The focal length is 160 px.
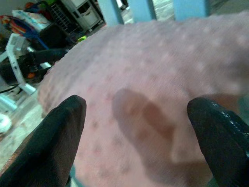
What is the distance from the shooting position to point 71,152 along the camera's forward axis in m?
0.08

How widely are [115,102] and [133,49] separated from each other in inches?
2.85

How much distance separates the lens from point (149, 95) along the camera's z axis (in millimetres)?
118

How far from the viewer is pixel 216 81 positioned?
0.340 feet

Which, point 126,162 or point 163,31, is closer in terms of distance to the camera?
point 126,162

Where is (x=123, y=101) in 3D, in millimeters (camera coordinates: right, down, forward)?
(-1, 7, 127)

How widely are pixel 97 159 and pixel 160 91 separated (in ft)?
0.23

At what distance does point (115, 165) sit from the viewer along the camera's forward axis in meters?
0.11

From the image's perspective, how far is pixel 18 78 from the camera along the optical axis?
10.96 inches

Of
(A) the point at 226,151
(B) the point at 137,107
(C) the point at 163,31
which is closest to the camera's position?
(A) the point at 226,151

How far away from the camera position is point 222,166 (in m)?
0.07

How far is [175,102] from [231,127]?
1.72 inches

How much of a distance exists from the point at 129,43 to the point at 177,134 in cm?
13.0

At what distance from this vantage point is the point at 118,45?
20.7 cm

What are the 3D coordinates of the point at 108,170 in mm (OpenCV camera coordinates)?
(-11, 54, 110)

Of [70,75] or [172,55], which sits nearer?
[172,55]

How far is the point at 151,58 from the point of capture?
14.2 centimetres
